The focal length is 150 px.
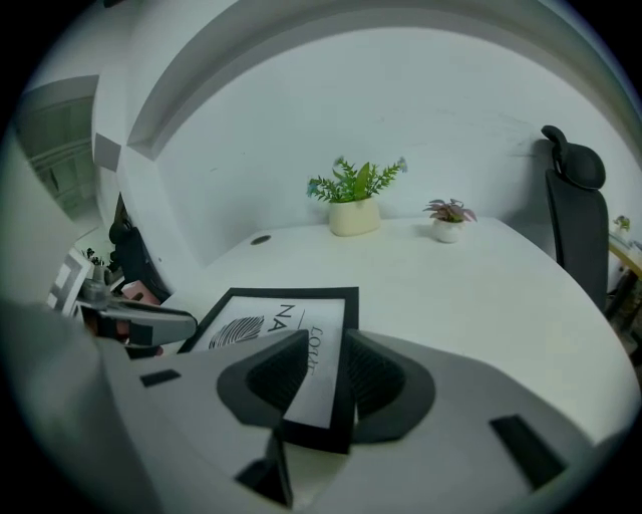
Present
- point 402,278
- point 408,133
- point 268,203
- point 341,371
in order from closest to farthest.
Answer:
point 341,371
point 402,278
point 408,133
point 268,203

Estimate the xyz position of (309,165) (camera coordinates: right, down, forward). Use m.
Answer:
(-0.043, -0.263, 0.404)

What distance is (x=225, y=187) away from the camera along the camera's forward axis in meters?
0.51

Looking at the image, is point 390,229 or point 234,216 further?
point 234,216

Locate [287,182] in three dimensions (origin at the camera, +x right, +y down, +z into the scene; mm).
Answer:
(-117, -231, 447)

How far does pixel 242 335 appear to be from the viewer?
5.76 inches

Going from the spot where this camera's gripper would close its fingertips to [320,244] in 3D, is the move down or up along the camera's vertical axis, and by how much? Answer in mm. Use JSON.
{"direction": "up", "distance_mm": 77}

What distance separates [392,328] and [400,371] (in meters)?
0.09

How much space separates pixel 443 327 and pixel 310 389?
13.5 cm

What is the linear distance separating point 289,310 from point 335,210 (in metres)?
0.25

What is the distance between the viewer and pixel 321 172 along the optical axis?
0.41 m

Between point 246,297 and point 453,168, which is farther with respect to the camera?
point 453,168

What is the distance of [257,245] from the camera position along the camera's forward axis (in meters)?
0.42

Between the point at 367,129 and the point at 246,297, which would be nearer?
the point at 246,297

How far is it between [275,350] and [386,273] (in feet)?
0.60

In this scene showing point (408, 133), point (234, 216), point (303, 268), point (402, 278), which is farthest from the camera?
point (234, 216)

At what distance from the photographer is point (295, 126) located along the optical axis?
0.35 meters

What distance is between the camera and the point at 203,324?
0.16m

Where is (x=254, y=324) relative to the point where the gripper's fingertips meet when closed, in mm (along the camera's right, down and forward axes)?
(-75, 29, 52)

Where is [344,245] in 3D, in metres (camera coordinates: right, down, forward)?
(0.043, -0.020, 0.315)

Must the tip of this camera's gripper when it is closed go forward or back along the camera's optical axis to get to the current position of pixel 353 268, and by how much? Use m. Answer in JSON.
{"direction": "forward", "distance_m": 0.132}

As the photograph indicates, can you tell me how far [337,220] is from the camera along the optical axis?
1.152ft

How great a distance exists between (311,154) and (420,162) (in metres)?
0.30

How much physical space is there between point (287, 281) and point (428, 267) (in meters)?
0.22

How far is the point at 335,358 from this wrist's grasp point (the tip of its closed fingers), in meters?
0.04

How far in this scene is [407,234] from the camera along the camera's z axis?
12.03 inches

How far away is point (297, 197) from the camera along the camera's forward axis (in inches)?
18.30
